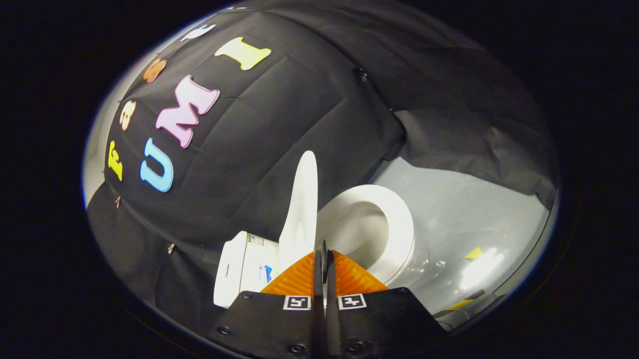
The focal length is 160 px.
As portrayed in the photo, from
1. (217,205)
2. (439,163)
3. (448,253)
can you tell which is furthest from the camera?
(217,205)

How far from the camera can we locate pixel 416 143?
783mm

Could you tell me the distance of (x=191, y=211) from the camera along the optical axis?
30.63 inches

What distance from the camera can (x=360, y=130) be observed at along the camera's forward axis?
2.857 ft

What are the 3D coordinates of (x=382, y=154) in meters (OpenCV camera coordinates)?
(0.390, -0.212, 1.020)

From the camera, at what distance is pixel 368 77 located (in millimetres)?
614

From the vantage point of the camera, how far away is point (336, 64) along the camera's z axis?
1.975 ft

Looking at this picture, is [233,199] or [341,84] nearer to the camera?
[341,84]

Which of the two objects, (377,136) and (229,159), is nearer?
(229,159)

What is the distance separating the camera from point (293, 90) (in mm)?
642

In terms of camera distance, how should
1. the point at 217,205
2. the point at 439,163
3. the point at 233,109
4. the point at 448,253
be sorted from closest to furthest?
the point at 448,253 → the point at 233,109 → the point at 439,163 → the point at 217,205

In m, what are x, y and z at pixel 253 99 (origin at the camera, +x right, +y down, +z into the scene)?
(-0.335, -0.447, 0.608)

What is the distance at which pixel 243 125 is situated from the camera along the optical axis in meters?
0.660

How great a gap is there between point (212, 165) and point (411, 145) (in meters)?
1.134

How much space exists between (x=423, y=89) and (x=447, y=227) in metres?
0.662

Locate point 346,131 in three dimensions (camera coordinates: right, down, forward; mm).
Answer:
(122, -322, 848)

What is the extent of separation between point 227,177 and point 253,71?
0.658m

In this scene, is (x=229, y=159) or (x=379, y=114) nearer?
(x=229, y=159)

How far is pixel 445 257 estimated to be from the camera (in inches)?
15.19

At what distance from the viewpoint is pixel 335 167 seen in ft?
3.121

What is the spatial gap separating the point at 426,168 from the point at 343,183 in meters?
0.529

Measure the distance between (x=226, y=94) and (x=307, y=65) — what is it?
427mm

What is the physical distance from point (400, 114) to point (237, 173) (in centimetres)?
95.3
